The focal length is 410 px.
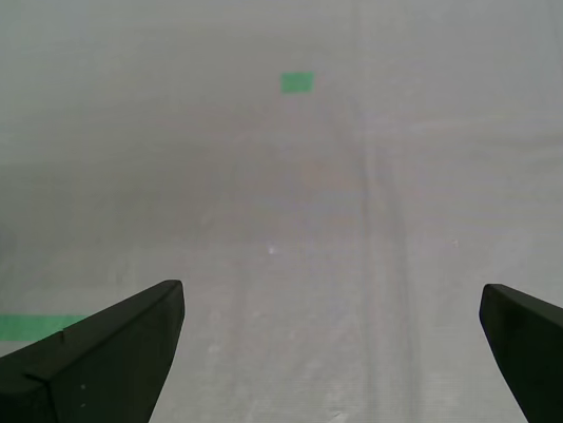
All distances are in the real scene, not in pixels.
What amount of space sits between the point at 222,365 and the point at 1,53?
349 mm

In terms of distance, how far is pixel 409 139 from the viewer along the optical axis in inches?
13.15

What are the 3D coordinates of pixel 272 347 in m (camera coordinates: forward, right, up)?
(0.286, -0.006, -0.096)

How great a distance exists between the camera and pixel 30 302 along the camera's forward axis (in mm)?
306

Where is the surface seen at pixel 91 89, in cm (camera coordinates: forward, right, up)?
(36.8, -16.8, 10.8)

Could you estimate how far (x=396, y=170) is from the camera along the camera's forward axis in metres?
0.33

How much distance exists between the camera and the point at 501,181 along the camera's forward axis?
31.7 centimetres

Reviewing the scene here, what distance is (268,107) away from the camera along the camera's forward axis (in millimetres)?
352

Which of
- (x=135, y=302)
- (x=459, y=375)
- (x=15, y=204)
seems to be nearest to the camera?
(x=135, y=302)

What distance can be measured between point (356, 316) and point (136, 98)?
10.27 inches

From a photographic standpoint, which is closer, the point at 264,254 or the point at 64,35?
the point at 264,254

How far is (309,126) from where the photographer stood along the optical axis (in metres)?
0.34

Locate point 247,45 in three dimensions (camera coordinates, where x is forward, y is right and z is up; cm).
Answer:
(37.5, -3.1, 15.0)

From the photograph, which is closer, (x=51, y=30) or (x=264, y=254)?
(x=264, y=254)

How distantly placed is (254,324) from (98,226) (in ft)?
0.48

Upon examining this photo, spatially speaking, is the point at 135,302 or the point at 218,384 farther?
the point at 218,384

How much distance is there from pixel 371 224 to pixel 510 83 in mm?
179

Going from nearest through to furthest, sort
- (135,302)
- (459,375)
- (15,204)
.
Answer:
(135,302)
(459,375)
(15,204)

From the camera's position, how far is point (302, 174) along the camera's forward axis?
33.0cm

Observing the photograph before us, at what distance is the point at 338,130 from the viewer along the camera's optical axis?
0.34 metres

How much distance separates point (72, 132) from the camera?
0.35 m

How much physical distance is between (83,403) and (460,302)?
278 mm

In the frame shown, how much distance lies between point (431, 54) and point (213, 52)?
195mm
